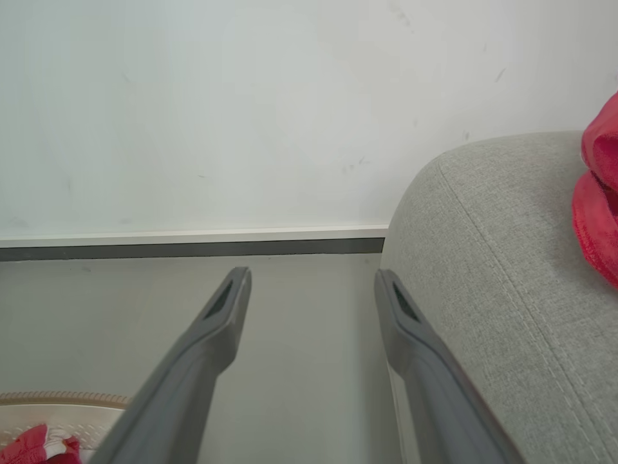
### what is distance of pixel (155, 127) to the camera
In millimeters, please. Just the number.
560

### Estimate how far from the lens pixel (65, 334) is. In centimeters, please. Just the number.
56.8

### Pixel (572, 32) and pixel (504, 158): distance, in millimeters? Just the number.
359

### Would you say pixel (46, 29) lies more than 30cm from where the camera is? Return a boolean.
true

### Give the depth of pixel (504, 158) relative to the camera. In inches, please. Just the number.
10.3

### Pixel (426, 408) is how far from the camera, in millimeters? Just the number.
62

